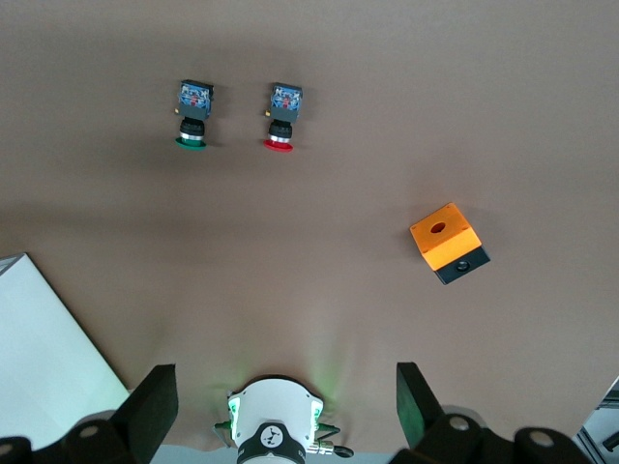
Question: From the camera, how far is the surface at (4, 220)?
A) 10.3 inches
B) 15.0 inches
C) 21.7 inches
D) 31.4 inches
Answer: C

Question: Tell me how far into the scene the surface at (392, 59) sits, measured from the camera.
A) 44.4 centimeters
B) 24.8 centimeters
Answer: A

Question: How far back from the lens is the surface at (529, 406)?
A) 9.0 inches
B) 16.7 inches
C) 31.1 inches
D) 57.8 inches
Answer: C

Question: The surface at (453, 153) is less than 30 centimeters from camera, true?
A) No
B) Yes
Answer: A

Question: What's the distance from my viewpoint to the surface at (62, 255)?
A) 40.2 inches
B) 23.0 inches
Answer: B

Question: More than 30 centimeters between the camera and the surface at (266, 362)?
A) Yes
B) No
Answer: A

